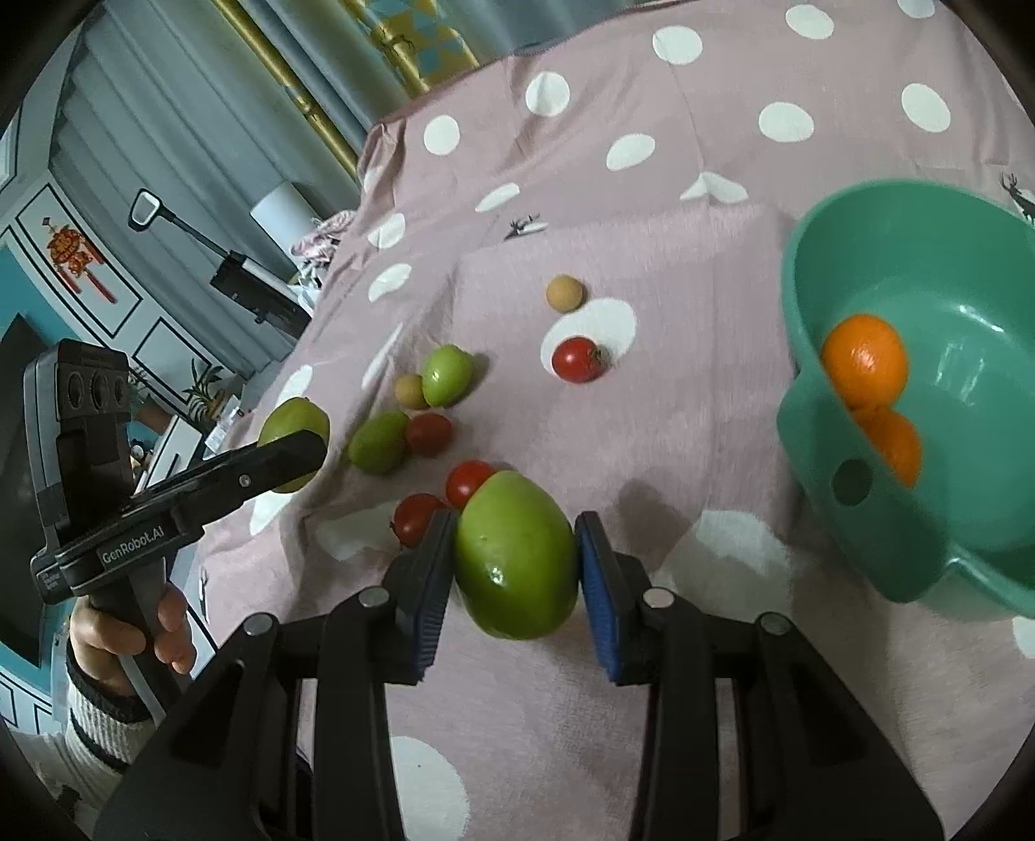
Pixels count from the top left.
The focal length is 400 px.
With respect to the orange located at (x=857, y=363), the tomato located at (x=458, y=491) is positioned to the left in the frame.
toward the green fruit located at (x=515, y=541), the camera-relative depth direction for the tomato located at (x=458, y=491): closer
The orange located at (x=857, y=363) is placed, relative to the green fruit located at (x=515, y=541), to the right in this shot.
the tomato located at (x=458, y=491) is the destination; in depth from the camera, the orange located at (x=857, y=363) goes farther
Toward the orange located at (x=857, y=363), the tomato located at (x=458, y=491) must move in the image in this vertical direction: up.
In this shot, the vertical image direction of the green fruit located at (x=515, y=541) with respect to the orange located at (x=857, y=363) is down.
